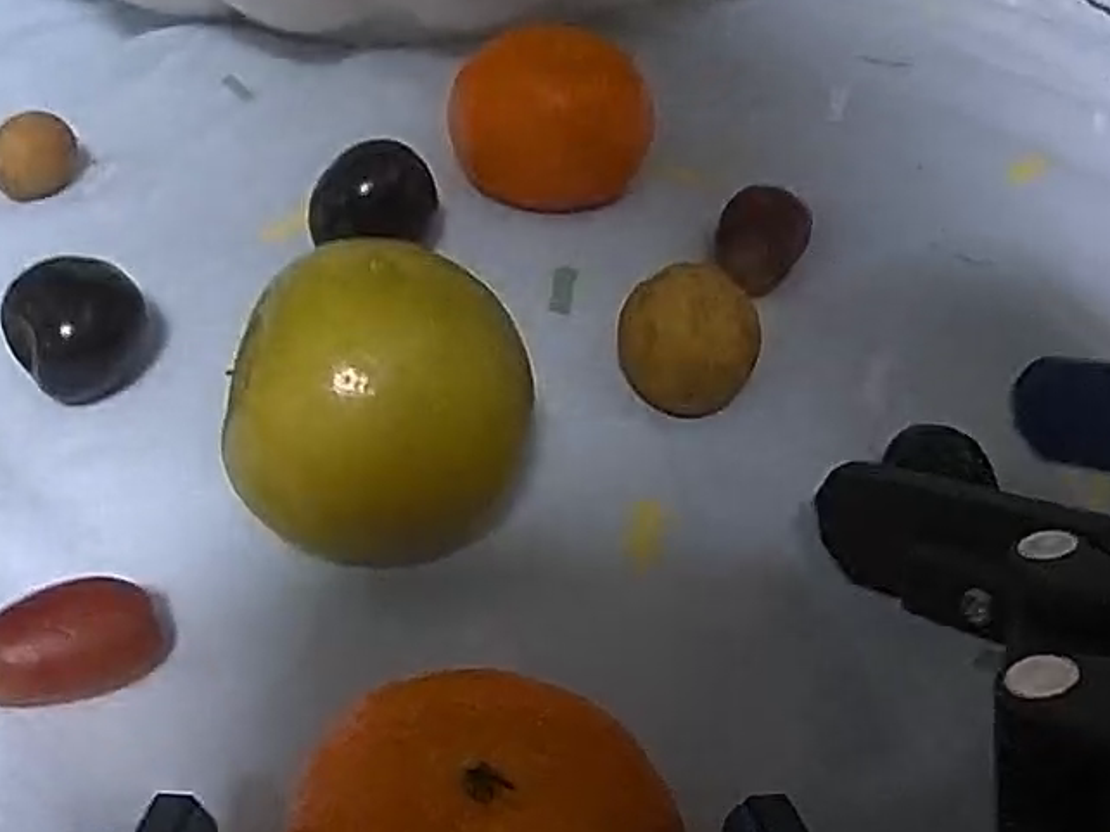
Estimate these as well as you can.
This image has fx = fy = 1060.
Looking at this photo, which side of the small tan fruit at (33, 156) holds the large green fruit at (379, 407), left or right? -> right
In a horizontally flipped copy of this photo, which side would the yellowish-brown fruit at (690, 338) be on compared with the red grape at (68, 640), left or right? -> left
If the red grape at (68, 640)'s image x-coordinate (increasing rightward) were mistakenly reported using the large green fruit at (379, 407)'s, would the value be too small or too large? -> too large
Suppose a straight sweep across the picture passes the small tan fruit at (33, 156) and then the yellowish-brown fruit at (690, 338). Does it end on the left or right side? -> right
